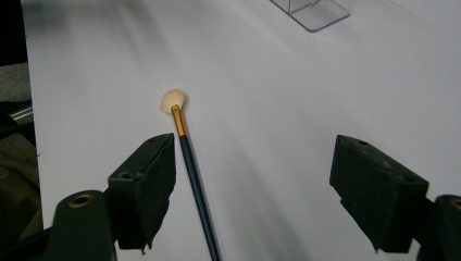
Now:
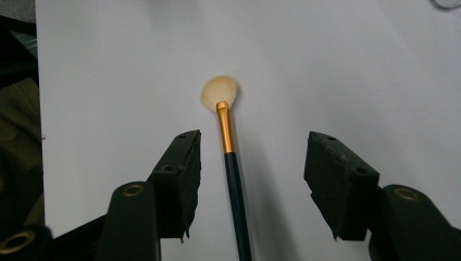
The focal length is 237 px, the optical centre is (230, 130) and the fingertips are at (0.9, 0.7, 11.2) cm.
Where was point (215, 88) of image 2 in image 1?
[169, 97]
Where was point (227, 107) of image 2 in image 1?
[178, 108]
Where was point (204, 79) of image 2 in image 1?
[162, 93]
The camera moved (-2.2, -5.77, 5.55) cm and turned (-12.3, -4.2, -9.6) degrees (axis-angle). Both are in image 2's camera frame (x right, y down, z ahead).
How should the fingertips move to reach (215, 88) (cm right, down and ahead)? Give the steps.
Same point in image 1: (169, 97)
Lens distortion: small
With the camera's turn undone = (169, 97) rotated by (12.3, 4.2, 9.6) degrees = (195, 35)
Shift in y = 35 − 88 = -53 px
Pixels from centre = 35 − 130 = -95 px
Depth = (focal length × move down − pixels from centre × move ahead) / shift = (237 × (-5.77) − (-95) × 5.55) / (-53) = (-1367.49 − (-527.25)) / (-53) = -840.24 / (-53) = 15.9 cm
Right of the camera = (x − centre x) × depth / focal length = (215 − 230) × 15.9 / 237 = -1.0 cm
Down from the camera = (y − centre y) × depth / focal length = (88 − 130) × 15.9 / 237 = -2.8 cm
Offset = (right, down, depth) − fingertips = (-1.0, -2.8, 15.9) − (0.9, 0.7, 11.2) = (-1.9, -3.5, 4.7) cm
Between the fingers? no
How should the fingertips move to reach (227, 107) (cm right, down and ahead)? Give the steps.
Same point in image 1: (178, 108)
Lens distortion: small
With the camera's turn undone = (178, 108) rotated by (12.3, 4.2, 9.6) degrees = (203, 48)
Shift in y = 48 − 107 = -59 px
Pixels from centre = 48 − 130 = -82 px
Depth = (focal length × move down − pixels from centre × move ahead) / shift = (237 × (-5.77) − (-82) × 5.55) / (-59) = (-1367.49 − (-455.1)) / (-59) = -912.39 / (-59) = 15.5 cm
Right of the camera = (x − centre x) × depth / focal length = (227 − 230) × 15.5 / 237 = -0.2 cm
Down from the camera = (y − centre y) × depth / focal length = (107 − 130) × 15.5 / 237 = -1.5 cm
Offset = (right, down, depth) − fingertips = (-0.2, -1.5, 15.5) − (0.9, 0.7, 11.2) = (-1.1, -2.2, 4.3) cm
Between the fingers? no
